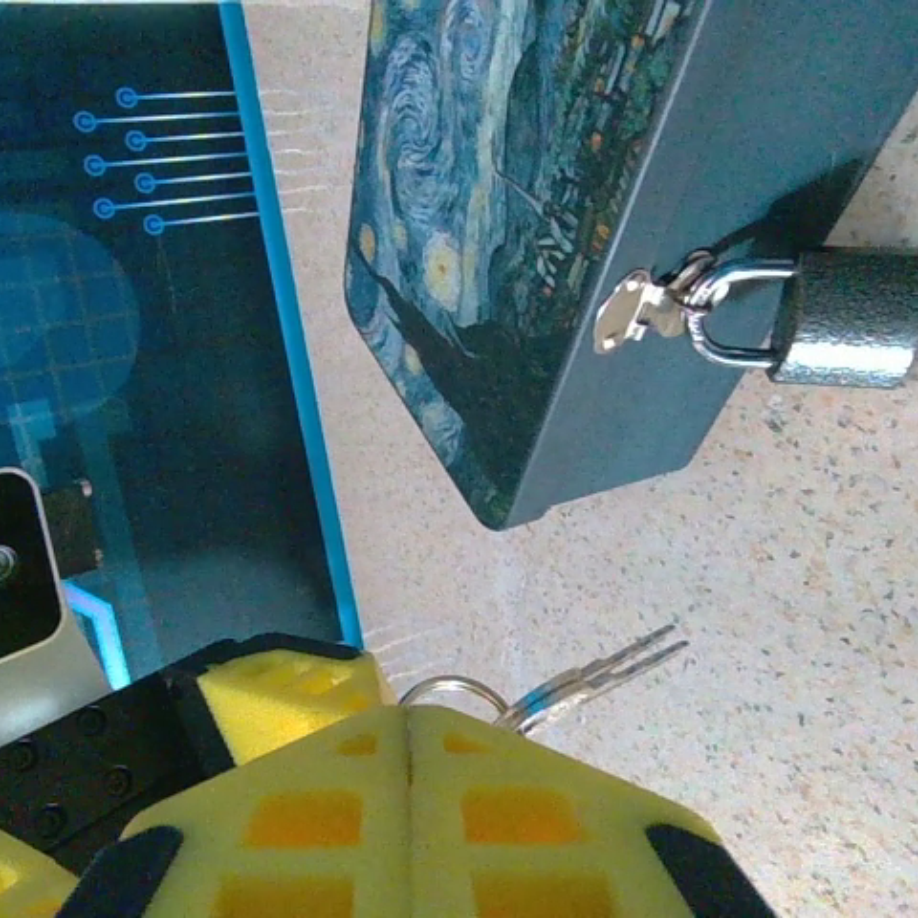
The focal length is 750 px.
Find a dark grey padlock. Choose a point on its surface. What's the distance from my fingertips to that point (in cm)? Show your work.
Where the fingertips would meet: pixel (411, 744), depth ≈ 9.3 cm
Dark grey padlock: pixel (853, 306), depth ≈ 16.4 cm
Ahead = object depth - fingertip depth = 16.4 - 9.3 = 7.1 cm
Right of the fingertips ≈ 9.9 cm
Down from the fingertips ≈ -7.0 cm
Distance = sqrt(ahead^2 + right^2 + down^2) = sqrt(7.1^2 + 9.9^2 + (-7.0)^2) = 14.1 cm
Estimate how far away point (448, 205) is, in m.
0.208
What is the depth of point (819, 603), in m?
0.213
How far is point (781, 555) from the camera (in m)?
0.223
